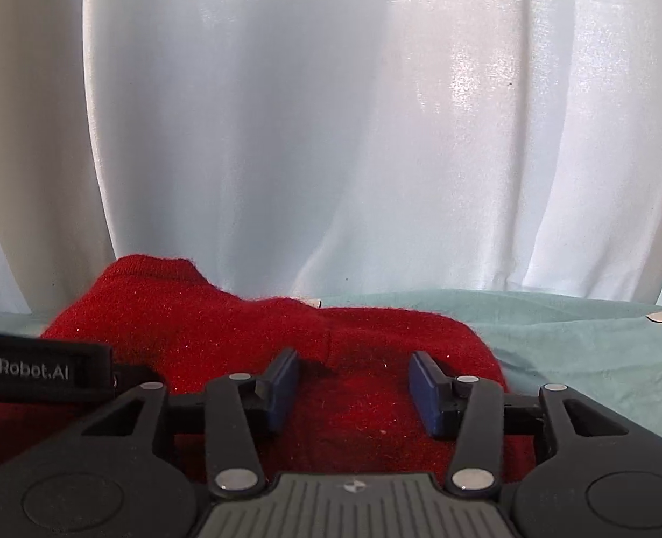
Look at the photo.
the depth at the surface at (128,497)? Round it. 2in
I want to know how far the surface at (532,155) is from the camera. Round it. 10in
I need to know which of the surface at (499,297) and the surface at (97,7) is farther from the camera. the surface at (499,297)
